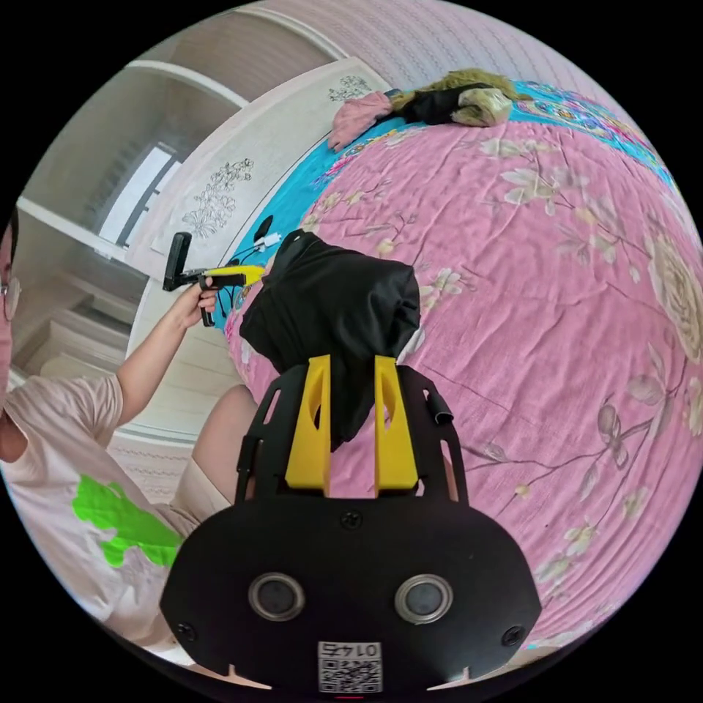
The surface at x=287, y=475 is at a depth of 6.0 cm.
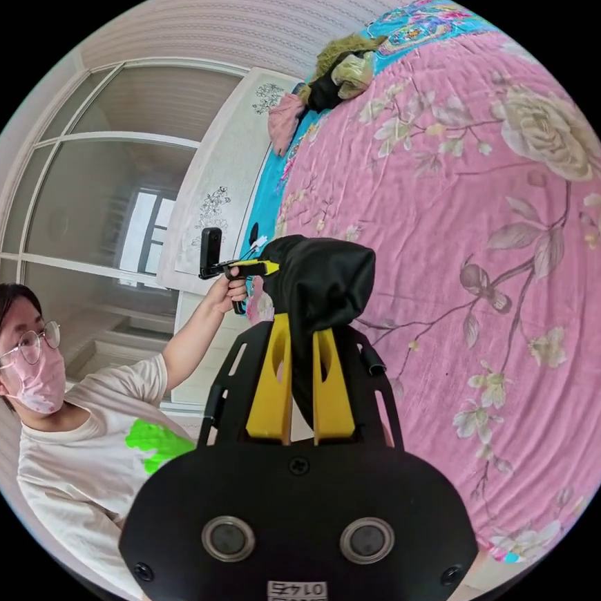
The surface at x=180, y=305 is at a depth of 132.7 cm.
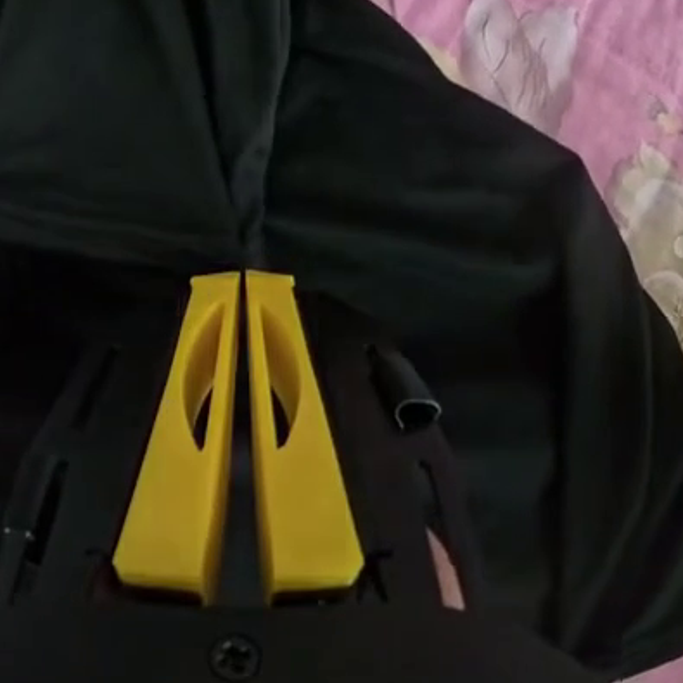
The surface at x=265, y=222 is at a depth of 21.6 cm.
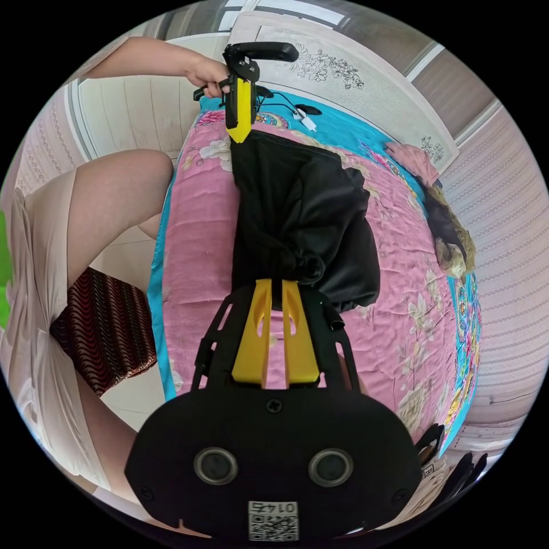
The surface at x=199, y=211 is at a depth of 24.9 cm.
